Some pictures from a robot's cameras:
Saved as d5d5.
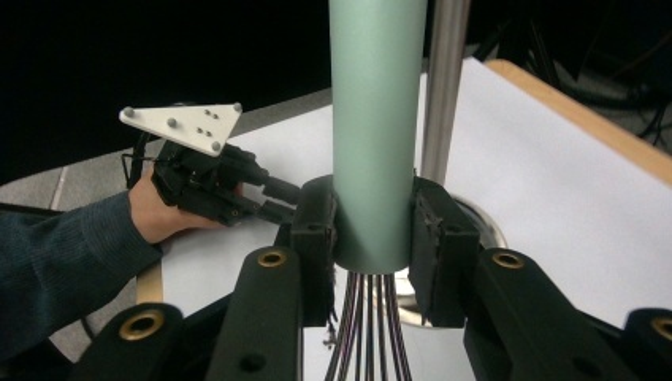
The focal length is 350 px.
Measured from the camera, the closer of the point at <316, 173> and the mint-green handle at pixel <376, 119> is the mint-green handle at pixel <376, 119>.
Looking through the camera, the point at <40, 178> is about 1477 mm away.
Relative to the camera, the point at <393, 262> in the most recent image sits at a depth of 96 mm.
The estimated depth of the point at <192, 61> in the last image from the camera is 1146 mm.
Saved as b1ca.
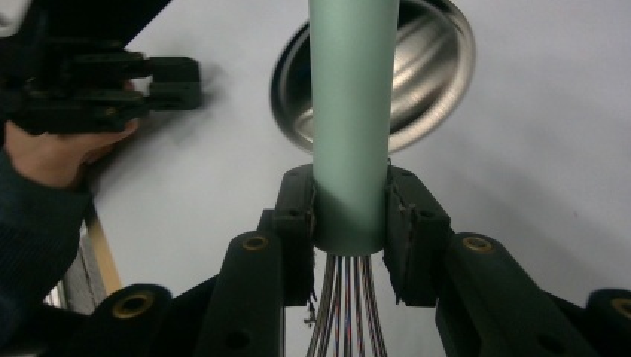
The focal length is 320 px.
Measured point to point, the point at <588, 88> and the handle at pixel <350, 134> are 163 mm apart.
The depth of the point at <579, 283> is 144 mm.
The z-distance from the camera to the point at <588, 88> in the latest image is 170 mm.
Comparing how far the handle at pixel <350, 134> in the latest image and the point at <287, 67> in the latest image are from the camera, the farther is the point at <287, 67> in the latest image.
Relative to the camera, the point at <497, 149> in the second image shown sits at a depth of 178 mm.
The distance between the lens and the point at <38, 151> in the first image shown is 1155 mm.
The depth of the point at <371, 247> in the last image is 95 mm.
